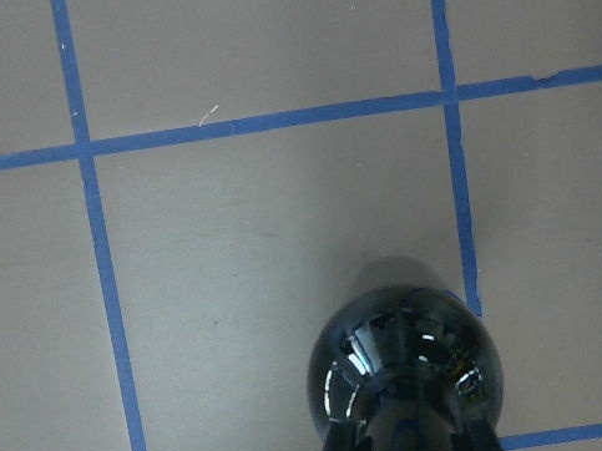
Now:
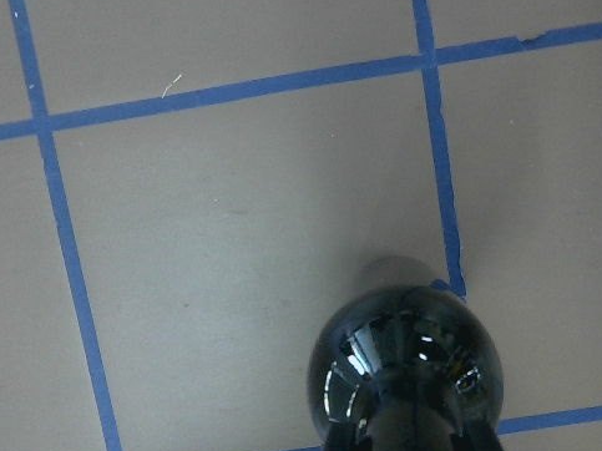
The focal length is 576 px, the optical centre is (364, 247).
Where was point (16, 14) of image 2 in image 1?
[63, 46]
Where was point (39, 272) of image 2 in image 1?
[75, 289]
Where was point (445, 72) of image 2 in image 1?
[465, 108]
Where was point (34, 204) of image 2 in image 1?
[73, 225]
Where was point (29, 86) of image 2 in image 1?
[72, 114]
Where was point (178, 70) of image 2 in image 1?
[215, 101]
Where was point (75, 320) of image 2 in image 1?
[108, 336]
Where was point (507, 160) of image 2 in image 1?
[522, 189]
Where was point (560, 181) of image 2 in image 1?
[570, 209]
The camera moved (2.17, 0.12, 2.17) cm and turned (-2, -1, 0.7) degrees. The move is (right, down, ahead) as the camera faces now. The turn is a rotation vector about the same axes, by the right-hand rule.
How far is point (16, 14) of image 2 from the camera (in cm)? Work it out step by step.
Match in image 1: (63, 46)
Lens distortion: small
With the camera's turn undone = (63, 46) rotated by (2, 1, -0.7) degrees = (69, 29)
Shift in x = 69 - 16 = 53 px
Pixels from centre = 69 - 364 = -295 px
Depth = (focal length × move right - pixels from centre × move ahead) / shift = (576 × 2.17 - (-295) × 2.17) / 53 = (1249.92 - (-640.15)) / 53 = 1890.07 / 53 = 35.7 cm
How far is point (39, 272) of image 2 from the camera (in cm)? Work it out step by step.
Match in image 1: (75, 289)
Lens distortion: small
With the camera's turn undone = (75, 289) rotated by (2, 1, -0.7) degrees = (88, 272)
Shift in x = 88 - 39 = 49 px
Pixels from centre = 88 - 364 = -276 px
Depth = (focal length × move right - pixels from centre × move ahead) / shift = (576 × 2.17 - (-276) × 2.17) / 49 = (1249.92 - (-598.92)) / 49 = 1848.84 / 49 = 37.7 cm
